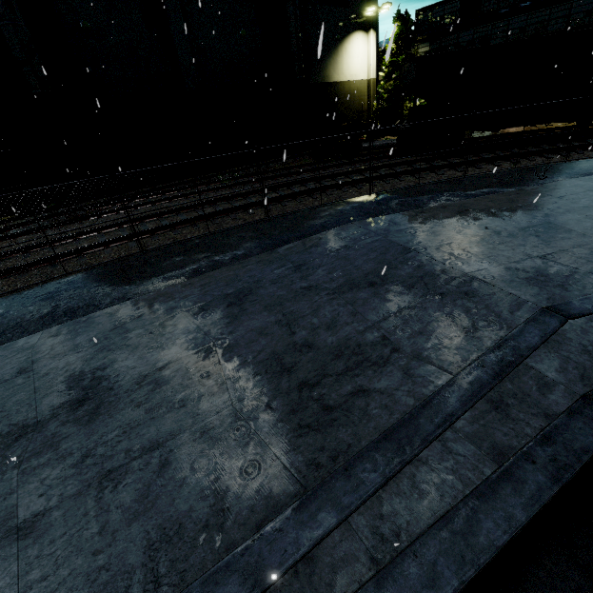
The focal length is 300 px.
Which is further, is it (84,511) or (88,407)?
(88,407)

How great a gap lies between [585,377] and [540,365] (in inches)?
14.8

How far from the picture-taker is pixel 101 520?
2.51 metres

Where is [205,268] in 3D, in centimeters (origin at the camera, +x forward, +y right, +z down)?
(721, -218, -66)

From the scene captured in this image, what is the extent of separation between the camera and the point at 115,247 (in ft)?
29.5

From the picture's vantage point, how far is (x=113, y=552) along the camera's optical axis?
90.5 inches

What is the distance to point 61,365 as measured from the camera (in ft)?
14.3

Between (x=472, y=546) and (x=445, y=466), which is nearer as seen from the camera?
(x=472, y=546)

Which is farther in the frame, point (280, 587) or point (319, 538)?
point (319, 538)

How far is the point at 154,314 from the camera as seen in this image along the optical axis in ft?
17.4

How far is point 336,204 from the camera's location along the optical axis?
10.7 metres

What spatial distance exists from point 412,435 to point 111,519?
266cm

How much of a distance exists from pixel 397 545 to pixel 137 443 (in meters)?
2.54

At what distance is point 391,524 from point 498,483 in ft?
2.99

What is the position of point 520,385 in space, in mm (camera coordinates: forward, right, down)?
(3153, 2302, 922)

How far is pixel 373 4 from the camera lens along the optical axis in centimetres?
2569

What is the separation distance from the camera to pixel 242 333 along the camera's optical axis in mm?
4502

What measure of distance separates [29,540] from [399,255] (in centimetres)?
625

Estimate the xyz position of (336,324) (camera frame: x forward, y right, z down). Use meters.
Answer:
(4.42, 0.57, 0.40)

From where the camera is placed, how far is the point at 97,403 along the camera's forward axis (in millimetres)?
3650

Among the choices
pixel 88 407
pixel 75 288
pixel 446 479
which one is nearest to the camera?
pixel 446 479

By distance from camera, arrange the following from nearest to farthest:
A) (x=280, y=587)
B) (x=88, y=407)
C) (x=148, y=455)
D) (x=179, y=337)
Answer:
(x=280, y=587), (x=148, y=455), (x=88, y=407), (x=179, y=337)

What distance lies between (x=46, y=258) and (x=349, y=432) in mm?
9274
